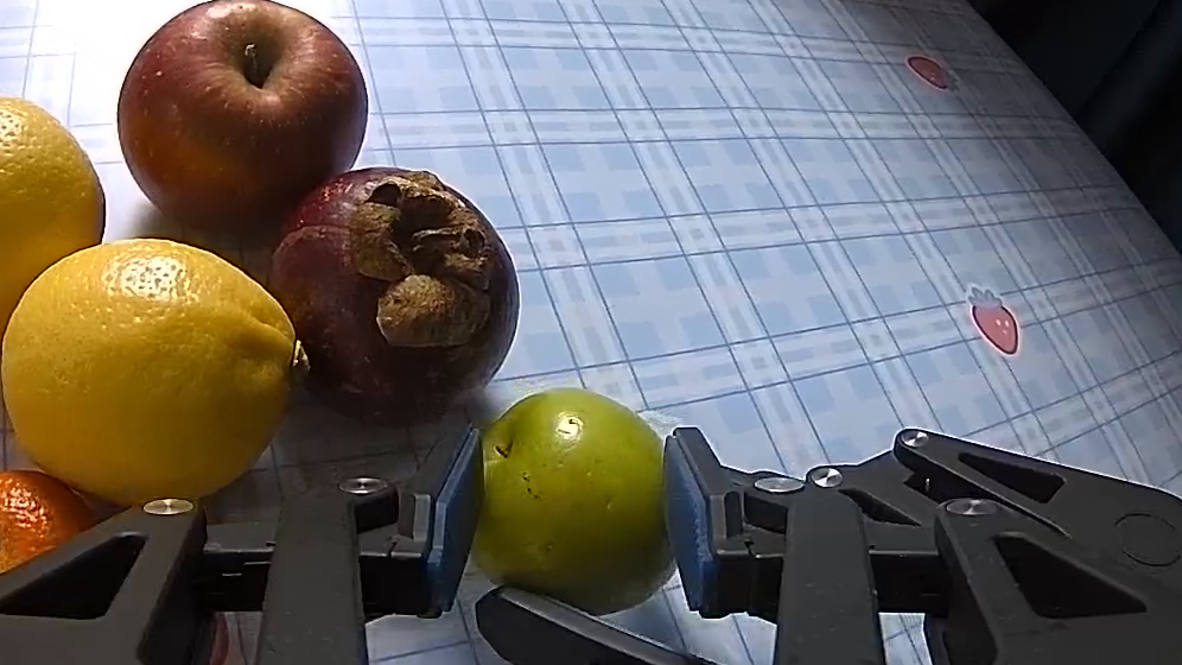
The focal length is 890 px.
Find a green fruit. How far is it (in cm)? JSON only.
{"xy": [571, 501], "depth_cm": 15.4}
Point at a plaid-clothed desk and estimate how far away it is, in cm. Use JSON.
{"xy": [767, 170], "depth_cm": 33.0}
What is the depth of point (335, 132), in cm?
21.5
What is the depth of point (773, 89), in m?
0.365
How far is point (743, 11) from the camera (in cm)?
40.0
